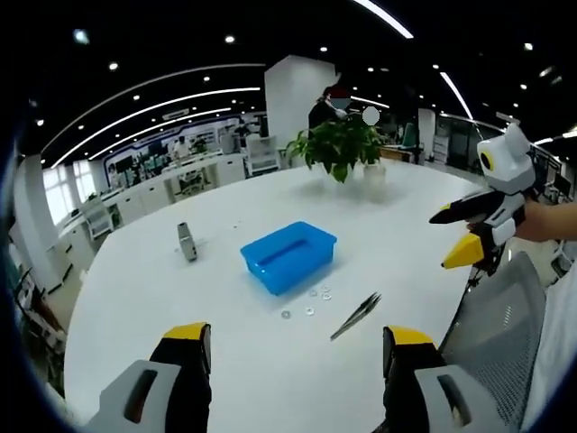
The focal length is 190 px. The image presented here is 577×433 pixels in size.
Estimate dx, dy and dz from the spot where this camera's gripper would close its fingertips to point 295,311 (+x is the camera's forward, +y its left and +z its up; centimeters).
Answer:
(18.0, 0.9, -6.9)

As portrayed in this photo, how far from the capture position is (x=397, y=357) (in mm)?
66

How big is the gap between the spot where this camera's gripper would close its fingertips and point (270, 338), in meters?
0.176

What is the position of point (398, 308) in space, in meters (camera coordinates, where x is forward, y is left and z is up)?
(0.273, -0.170, -0.127)

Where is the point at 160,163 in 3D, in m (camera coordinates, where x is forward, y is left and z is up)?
(3.870, 3.754, 1.907)

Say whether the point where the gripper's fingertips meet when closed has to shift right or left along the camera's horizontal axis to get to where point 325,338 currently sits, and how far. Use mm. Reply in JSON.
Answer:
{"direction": "right", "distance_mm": 35}

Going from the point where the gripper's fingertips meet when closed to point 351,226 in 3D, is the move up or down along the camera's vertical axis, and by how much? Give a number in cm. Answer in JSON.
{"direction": "up", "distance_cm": 7.9}

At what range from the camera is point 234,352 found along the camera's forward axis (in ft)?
0.759

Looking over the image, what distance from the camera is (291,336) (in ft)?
0.841

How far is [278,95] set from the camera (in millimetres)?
2799

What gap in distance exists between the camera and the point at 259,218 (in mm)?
603

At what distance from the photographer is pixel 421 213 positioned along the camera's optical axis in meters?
0.565

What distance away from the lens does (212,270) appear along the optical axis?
39.8cm

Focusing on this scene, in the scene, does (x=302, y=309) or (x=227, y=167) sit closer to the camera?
(x=302, y=309)

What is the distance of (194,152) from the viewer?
4265 mm

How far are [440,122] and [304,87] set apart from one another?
4686 mm

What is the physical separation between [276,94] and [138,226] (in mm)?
3352

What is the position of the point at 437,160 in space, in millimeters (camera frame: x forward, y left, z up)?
(4623, -4511, 2409)

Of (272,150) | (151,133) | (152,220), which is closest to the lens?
(152,220)

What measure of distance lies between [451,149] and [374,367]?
6.738 meters

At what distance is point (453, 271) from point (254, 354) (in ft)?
1.413

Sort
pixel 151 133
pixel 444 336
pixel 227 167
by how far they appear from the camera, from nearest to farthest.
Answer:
pixel 444 336 < pixel 227 167 < pixel 151 133

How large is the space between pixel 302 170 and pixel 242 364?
113.4cm

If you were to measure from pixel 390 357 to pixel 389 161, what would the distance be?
5.616 ft

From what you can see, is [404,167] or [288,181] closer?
[288,181]

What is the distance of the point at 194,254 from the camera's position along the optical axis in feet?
1.387

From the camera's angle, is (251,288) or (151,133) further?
(151,133)
